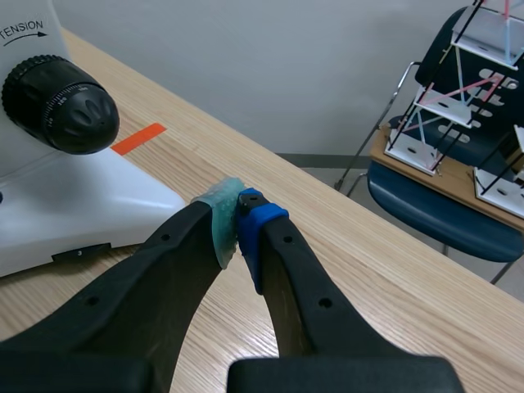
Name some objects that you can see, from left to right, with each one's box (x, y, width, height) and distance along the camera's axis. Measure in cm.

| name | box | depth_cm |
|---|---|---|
| white microscope | [0, 0, 184, 276] | 24.8 |
| orange tape strip | [111, 123, 56, 33] | 38.3 |
| dark blue chair | [335, 9, 189, 275] | 83.1 |
| brown wooden board | [371, 125, 153, 107] | 92.5 |

